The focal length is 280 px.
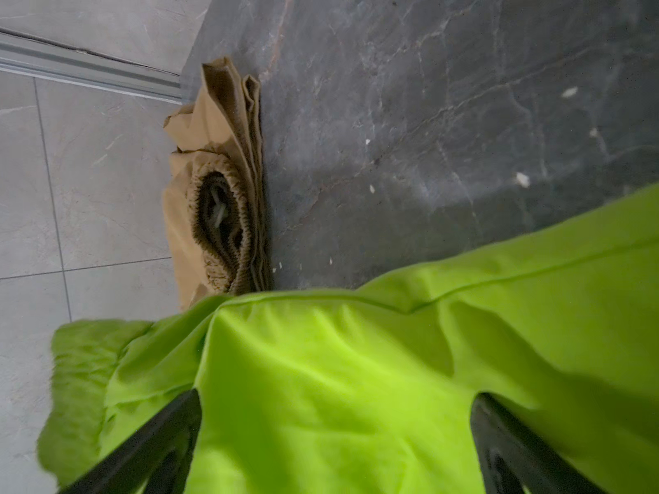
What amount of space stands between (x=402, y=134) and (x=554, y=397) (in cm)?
11.2

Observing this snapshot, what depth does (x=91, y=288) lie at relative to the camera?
449 millimetres

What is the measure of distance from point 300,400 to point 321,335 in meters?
0.04

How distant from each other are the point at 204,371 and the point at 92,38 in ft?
1.60

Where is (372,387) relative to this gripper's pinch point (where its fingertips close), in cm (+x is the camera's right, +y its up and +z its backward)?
(1.7, -0.4, -1.9)

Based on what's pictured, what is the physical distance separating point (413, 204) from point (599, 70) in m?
0.07

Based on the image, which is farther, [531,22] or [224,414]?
[224,414]

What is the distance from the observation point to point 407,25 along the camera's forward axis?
4.95 inches

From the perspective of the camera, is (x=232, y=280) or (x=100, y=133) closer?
(x=232, y=280)

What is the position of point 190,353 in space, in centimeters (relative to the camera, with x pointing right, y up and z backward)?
(-6.9, -4.9, -13.9)

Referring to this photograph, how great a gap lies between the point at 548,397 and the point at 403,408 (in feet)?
0.17

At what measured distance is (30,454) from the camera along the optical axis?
1.340ft

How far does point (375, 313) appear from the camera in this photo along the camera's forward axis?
0.350 feet

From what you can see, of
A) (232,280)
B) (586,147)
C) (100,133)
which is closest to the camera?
(586,147)

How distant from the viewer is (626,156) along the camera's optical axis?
0.08 meters

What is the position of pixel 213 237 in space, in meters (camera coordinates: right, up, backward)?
(-0.111, 0.008, -0.269)

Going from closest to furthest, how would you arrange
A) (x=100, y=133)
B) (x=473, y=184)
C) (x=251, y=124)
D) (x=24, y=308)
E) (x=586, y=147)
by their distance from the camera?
(x=586, y=147) → (x=473, y=184) → (x=251, y=124) → (x=24, y=308) → (x=100, y=133)

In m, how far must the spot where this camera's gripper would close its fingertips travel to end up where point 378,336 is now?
0.03

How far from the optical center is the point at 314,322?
0.12 metres

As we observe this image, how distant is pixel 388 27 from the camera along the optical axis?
0.13m

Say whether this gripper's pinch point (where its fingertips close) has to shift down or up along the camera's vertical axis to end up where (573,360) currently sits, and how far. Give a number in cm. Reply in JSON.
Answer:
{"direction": "up", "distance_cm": 2.0}

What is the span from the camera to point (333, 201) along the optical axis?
0.18 m

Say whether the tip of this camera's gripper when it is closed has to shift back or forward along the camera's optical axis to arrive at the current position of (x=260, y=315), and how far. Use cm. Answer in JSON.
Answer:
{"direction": "forward", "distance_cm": 3.4}

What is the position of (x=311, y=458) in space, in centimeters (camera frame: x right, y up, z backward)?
(-0.8, -9.3, -13.0)

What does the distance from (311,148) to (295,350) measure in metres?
0.13

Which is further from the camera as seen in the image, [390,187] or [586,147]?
[390,187]

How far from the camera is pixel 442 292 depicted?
100 millimetres
